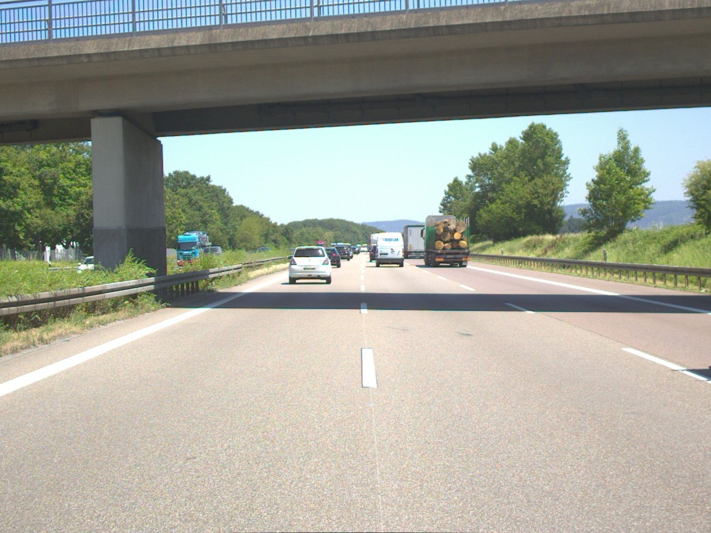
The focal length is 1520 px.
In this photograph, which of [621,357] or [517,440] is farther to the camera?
[621,357]

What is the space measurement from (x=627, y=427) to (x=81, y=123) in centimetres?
3809

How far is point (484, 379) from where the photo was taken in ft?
57.5

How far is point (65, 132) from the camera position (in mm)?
48914

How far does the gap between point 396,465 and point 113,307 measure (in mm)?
22156

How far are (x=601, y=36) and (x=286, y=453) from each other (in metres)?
26.4

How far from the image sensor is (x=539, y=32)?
1387 inches

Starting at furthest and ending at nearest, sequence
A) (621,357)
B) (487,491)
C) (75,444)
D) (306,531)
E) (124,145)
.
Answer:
1. (124,145)
2. (621,357)
3. (75,444)
4. (487,491)
5. (306,531)

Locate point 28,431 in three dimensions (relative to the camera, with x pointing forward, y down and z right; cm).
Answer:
(1259, 136, -271)

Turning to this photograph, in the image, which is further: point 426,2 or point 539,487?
point 426,2

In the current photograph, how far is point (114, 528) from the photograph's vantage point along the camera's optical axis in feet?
27.0

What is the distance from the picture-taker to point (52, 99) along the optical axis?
41569 millimetres

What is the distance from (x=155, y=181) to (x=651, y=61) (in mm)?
15045

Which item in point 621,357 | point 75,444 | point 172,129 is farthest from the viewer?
point 172,129

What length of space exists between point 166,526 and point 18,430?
482 centimetres

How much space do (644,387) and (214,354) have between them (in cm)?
726

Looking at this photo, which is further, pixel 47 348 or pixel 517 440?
pixel 47 348

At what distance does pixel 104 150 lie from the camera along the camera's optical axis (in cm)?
4094

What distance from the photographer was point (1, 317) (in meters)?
23.7

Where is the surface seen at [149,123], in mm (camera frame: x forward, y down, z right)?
(44439, -4157, -6014)

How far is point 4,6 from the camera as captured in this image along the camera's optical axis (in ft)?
130

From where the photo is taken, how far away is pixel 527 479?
10.1m

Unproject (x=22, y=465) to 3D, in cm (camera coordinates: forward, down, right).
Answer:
(1066, 139, -233)
